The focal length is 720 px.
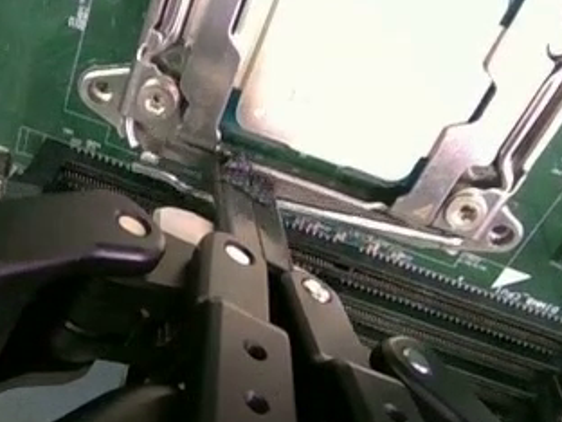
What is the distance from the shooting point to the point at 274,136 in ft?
0.484

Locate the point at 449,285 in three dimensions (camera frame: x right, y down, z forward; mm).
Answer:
(39, 18, 175)

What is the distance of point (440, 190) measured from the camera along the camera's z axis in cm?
15.5

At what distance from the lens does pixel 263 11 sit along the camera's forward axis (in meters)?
0.135

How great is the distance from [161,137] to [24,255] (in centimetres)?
6.6

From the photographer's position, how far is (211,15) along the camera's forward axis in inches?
5.33

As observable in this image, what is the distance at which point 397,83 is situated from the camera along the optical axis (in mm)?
142

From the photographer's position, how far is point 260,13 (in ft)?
0.443

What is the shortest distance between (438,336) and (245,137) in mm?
71

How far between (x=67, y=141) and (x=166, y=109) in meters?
0.028

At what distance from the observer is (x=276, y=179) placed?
15.7 centimetres

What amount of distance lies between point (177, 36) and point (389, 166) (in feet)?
0.166

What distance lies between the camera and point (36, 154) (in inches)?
5.97

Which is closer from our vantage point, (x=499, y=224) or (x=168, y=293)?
(x=168, y=293)

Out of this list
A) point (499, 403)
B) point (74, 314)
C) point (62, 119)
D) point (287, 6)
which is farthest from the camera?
point (499, 403)

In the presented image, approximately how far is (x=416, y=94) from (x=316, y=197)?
0.105 ft

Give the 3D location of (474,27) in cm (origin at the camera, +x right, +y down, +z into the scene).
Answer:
(3.5, -3.3, 13.7)

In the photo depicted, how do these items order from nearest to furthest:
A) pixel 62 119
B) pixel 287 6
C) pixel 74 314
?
pixel 74 314 < pixel 287 6 < pixel 62 119

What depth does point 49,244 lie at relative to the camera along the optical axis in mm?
96

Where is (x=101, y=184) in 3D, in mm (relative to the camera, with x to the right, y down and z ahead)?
(-41, -6, 160)

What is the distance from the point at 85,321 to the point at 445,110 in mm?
81

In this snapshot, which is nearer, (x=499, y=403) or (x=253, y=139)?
(x=253, y=139)

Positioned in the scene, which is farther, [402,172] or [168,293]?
[402,172]
